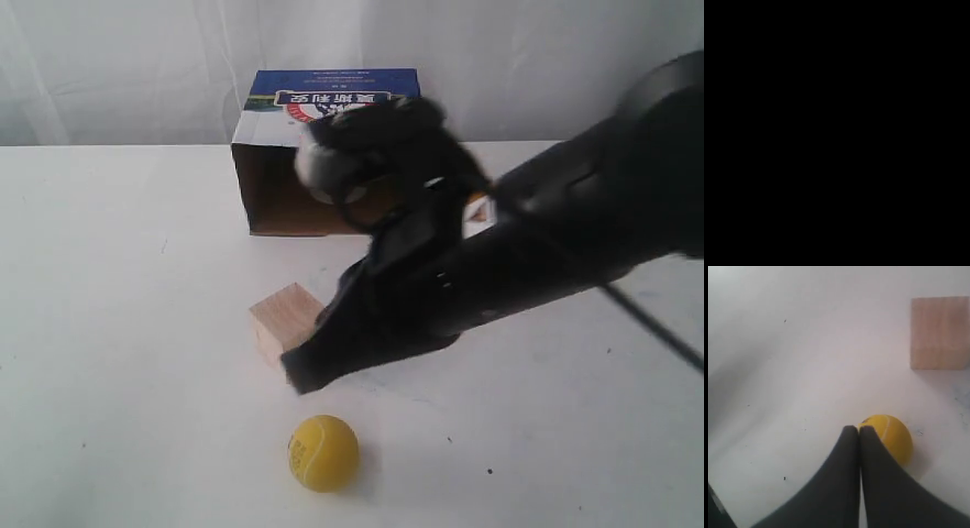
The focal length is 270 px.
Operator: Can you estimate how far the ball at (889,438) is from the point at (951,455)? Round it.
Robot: 0.08 metres
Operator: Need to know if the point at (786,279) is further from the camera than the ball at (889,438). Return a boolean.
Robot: true
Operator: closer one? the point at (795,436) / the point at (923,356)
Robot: the point at (923,356)
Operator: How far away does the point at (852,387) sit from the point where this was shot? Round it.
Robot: 0.34 metres
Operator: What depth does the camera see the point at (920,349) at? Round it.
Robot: 0.27 metres
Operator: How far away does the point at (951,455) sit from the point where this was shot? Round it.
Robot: 0.29 metres
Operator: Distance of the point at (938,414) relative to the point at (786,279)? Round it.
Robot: 0.30 metres
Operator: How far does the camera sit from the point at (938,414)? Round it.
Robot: 0.31 metres
